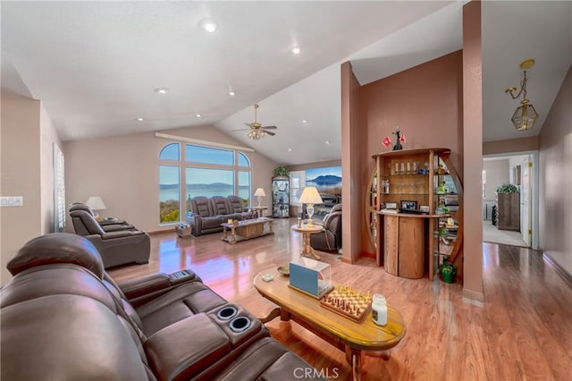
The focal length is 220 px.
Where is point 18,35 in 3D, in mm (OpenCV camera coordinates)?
(-2001, -1159, 1618)

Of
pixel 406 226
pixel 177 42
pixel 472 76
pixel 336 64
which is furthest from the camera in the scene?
pixel 336 64

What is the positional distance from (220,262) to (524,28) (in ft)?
17.4

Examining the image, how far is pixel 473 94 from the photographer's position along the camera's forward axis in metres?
2.51

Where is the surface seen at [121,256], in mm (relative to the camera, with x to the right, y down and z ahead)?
(-2853, 1143, 3766)

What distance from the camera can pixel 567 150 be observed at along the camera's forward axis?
305 cm

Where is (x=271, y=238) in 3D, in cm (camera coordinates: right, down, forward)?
(-39, 128, 579)

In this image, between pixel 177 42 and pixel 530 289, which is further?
pixel 530 289

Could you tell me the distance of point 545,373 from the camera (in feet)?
5.13

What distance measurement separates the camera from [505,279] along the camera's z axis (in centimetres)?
304

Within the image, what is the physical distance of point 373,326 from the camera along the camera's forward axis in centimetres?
139

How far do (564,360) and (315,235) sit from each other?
3.40 meters

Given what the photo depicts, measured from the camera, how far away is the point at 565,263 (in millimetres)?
3062

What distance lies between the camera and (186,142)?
286 inches

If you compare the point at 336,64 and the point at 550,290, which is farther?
the point at 336,64

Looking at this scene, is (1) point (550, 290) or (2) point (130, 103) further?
(2) point (130, 103)

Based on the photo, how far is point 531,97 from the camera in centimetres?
362

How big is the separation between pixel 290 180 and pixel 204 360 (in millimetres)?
9269

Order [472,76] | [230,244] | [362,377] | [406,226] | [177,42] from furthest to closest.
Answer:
[230,244]
[406,226]
[472,76]
[177,42]
[362,377]

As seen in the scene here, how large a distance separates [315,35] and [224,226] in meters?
4.42

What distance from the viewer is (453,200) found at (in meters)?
3.28

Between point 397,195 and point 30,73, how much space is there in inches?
195

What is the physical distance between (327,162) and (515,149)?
5.44 metres
